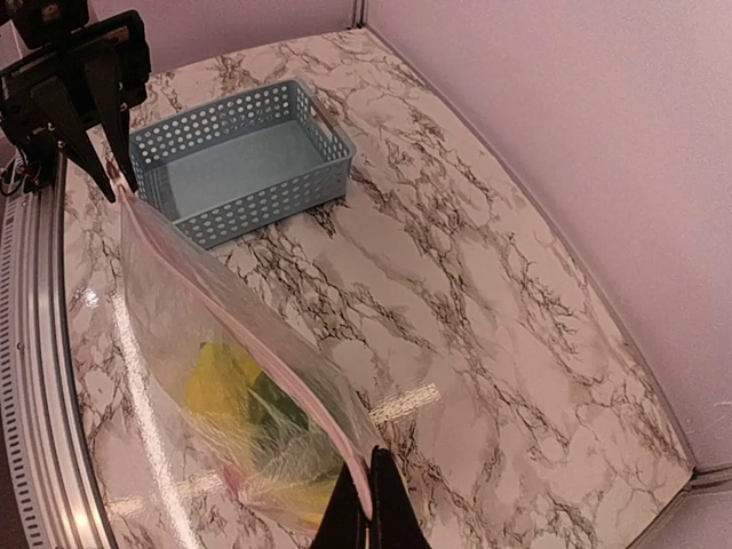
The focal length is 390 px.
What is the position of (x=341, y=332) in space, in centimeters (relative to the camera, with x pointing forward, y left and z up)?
(45.6, 1.8, -7.1)

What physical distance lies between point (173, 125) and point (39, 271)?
0.993 ft

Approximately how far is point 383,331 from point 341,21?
81.8 cm

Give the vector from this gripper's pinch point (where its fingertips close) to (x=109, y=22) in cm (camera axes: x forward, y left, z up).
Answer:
(7.4, 14.6, 19.8)

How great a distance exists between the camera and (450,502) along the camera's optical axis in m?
0.37

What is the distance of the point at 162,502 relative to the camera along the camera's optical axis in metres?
0.34

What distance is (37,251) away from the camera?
1.554ft

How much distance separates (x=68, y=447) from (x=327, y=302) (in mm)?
374

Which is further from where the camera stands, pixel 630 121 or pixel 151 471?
pixel 630 121

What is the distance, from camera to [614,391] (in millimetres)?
435

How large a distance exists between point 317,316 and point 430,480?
229mm

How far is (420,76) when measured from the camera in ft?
2.52

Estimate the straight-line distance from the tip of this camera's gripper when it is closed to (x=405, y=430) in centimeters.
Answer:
33.7

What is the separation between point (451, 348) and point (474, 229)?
7.28 inches

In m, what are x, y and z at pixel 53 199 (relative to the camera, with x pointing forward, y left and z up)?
(0.524, 0.514, 0.121)

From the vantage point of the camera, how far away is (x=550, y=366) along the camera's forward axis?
44.9cm

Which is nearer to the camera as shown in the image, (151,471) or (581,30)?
(151,471)

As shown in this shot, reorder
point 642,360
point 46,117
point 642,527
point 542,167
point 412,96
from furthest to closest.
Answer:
point 412,96 → point 542,167 → point 642,360 → point 642,527 → point 46,117

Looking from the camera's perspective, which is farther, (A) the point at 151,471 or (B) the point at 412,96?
(B) the point at 412,96

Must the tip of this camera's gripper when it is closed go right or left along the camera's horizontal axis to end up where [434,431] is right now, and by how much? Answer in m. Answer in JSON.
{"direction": "right", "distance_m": 0.084}

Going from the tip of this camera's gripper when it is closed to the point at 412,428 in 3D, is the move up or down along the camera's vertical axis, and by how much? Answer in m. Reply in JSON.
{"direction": "down", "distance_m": 0.119}

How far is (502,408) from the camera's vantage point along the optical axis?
421mm

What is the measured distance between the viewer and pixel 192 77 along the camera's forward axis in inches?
27.62

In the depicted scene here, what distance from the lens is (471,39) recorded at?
592mm

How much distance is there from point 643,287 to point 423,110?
1.569 ft

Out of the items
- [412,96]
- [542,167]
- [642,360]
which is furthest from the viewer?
[412,96]

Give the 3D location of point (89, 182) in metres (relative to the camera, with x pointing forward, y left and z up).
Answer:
(0.546, 0.447, 0.149)
